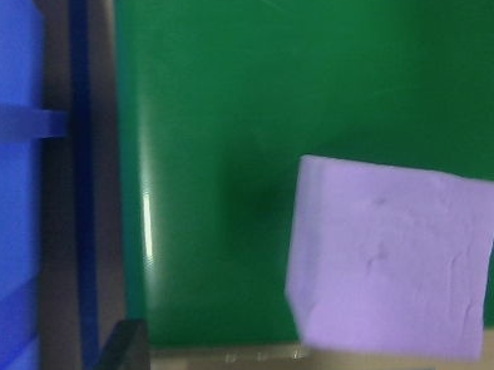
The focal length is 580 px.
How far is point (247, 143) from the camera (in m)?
0.243
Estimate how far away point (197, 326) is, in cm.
24.3
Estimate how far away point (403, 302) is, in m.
0.199
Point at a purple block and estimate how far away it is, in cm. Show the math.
Pixel: (391, 243)
Edges: (379, 351), (402, 168)
Apparent size = √((402 − 379)² + (351 − 168)²) = 184 px
Actual size ≈ 6.3 cm
Distance = focal length × actual size / apparent size = 580 × 6.3 / 184 = 19.9 cm
